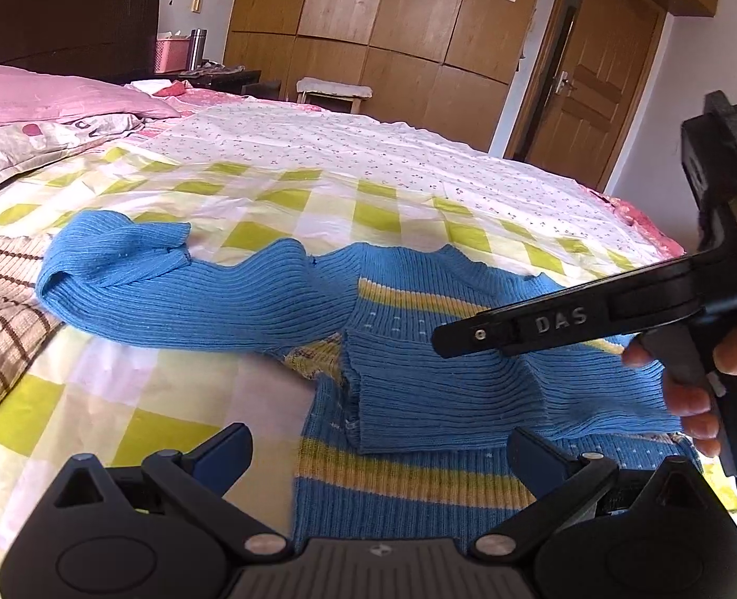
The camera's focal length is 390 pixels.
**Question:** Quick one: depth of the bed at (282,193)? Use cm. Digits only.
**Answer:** 45.2

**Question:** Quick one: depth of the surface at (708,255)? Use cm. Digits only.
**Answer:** 10.4

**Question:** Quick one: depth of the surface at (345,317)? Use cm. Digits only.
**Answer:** 27.5

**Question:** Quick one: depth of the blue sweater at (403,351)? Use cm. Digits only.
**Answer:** 25.7

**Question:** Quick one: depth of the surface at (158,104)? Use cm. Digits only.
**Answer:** 76.0

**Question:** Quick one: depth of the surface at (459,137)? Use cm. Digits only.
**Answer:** 217.6

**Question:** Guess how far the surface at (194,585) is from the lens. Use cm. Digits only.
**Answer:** 4.3

